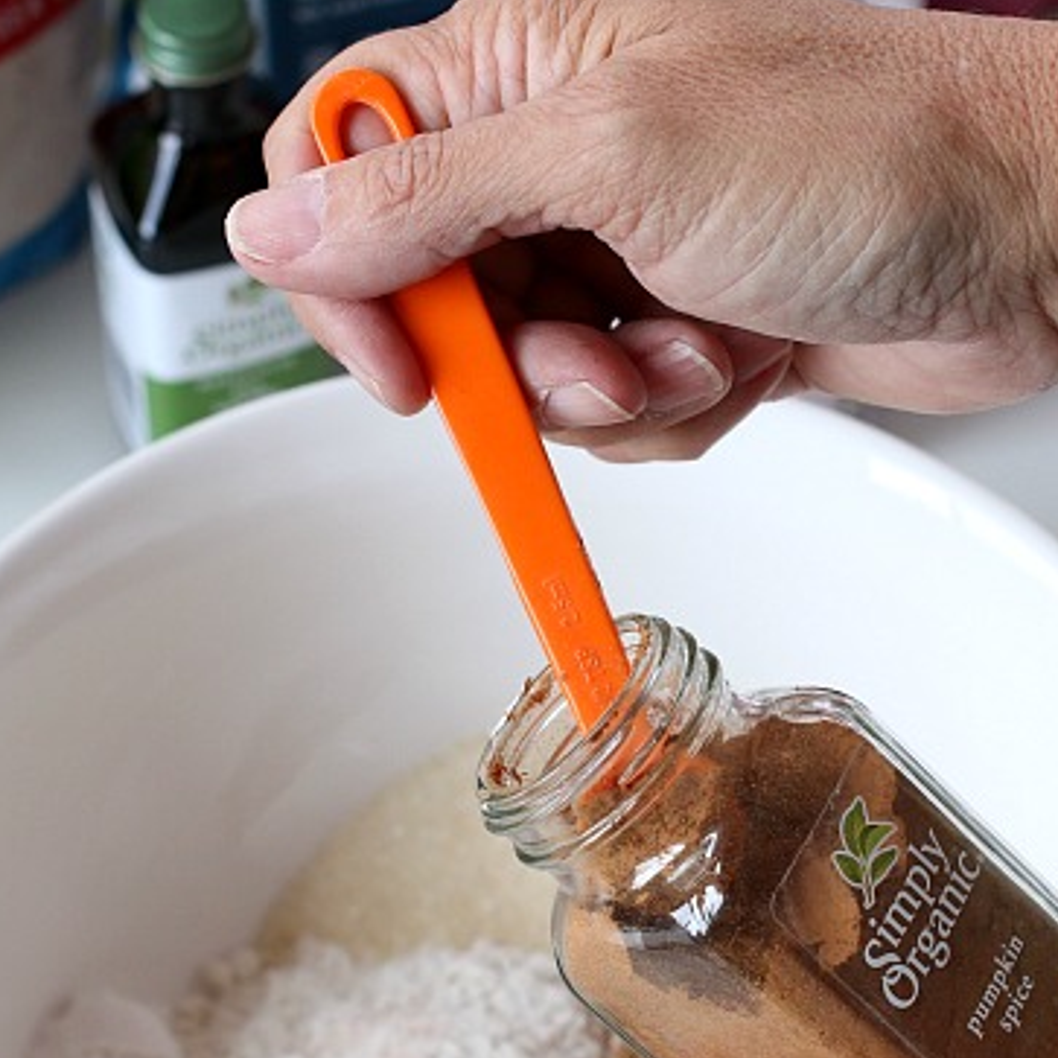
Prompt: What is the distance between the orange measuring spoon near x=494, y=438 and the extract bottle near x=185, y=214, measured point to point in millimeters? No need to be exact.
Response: ~166 millimeters

